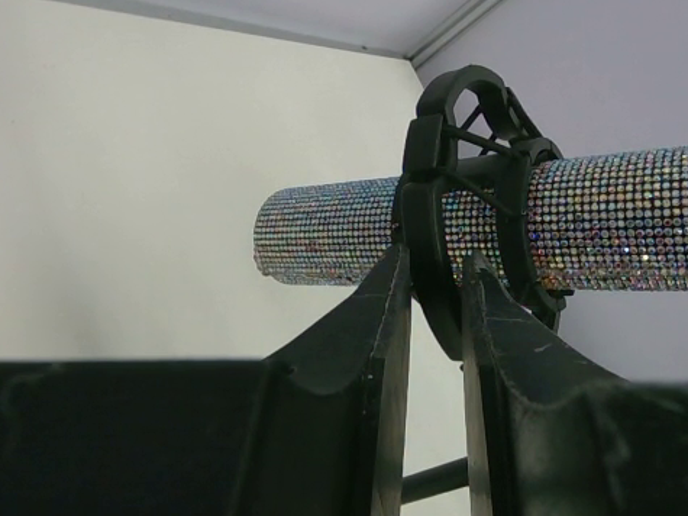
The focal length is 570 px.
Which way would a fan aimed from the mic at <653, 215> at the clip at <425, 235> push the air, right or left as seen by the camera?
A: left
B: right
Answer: A
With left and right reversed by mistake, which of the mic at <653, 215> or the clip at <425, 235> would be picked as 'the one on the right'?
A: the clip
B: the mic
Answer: A
